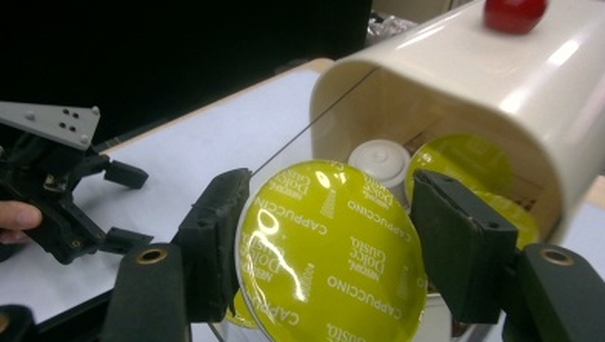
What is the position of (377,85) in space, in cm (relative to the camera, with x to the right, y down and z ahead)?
(4.9, -5.6, 21.9)

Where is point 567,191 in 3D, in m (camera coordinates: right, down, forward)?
(0.088, 0.007, 0.111)

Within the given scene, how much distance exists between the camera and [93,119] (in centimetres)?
28.0

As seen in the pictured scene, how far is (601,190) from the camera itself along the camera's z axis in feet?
1.33

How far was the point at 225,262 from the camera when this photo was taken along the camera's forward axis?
7.5 cm

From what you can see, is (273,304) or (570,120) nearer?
(273,304)

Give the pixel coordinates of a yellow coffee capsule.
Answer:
(331, 265)

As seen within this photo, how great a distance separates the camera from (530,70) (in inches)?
5.28

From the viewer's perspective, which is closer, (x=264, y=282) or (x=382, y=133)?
(x=264, y=282)

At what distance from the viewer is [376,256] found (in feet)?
0.29

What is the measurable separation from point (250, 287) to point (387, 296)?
34mm

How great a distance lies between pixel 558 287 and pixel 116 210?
1.275 feet

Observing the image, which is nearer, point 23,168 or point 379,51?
point 379,51

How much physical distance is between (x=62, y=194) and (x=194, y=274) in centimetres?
27.3

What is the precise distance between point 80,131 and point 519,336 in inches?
11.82

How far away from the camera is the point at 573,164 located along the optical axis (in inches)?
4.52

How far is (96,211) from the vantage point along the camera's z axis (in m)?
0.36

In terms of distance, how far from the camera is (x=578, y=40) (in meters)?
0.16
